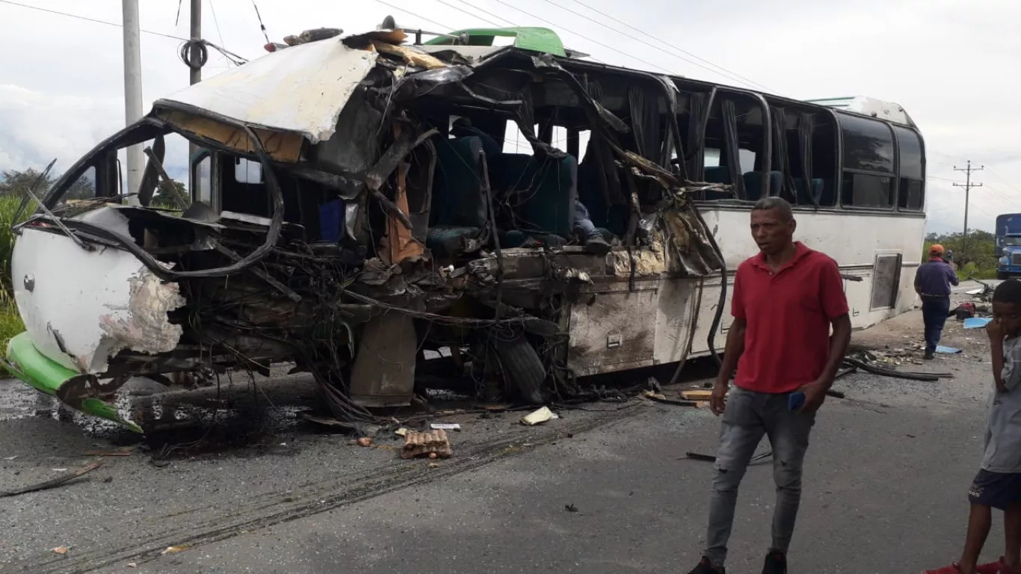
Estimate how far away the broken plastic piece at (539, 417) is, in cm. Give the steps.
Edges: (520, 422), (553, 411)
Actual span ≈ 25.6 cm
Apparent span = √((553 − 520)² + (422 − 411)²) = 35 px
Focal length ≈ 820 px
Depth = focal length × actual span / apparent span = 820 × 25.6 / 35 = 599.8 cm
